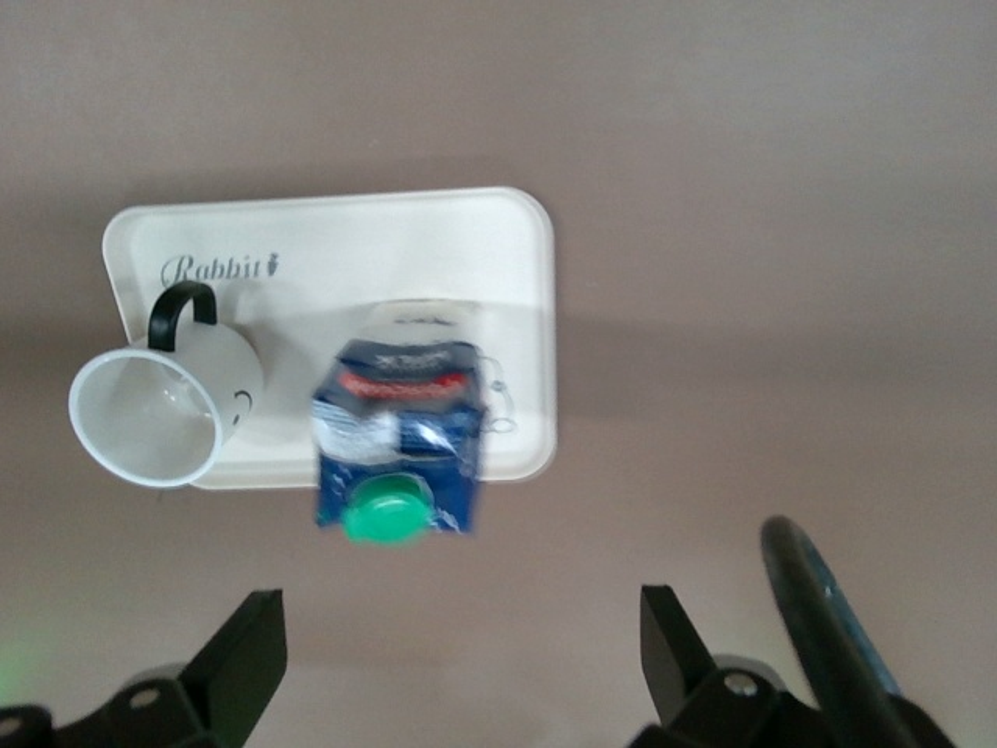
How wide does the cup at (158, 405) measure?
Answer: 8.2cm
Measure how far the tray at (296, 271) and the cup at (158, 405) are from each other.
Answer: 14.4cm
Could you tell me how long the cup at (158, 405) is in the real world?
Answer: 12.2cm
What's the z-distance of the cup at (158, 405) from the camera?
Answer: 43.8cm
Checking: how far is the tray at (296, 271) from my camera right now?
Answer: 42.6cm
